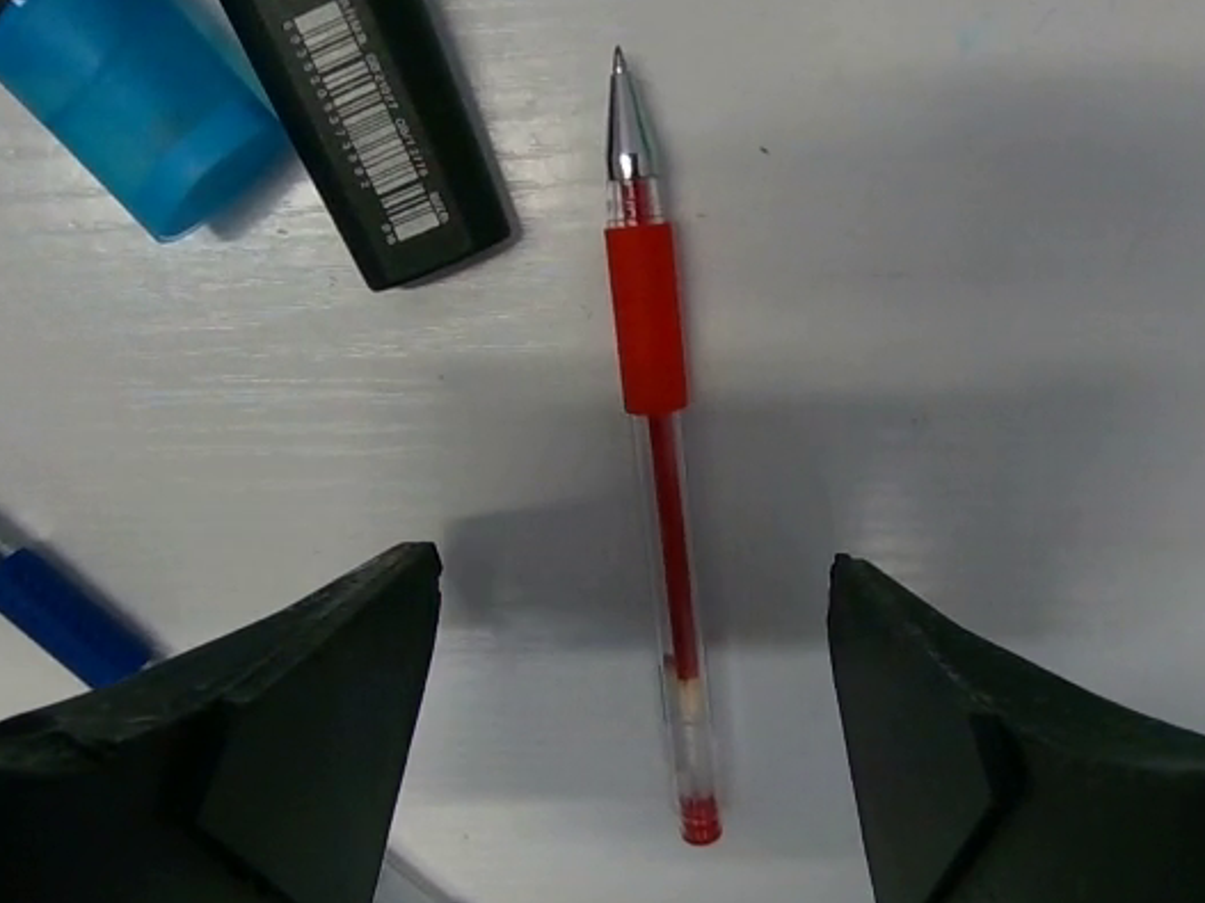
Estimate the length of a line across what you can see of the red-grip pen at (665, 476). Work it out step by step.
Real size ≈ 13.9 cm
Opposite edges: (618, 49), (707, 841)
Apparent size = √((707 - 618)² + (841 - 49)²) = 797 px
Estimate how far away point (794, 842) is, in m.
0.174
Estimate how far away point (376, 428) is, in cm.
15.2
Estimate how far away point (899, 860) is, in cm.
10.1
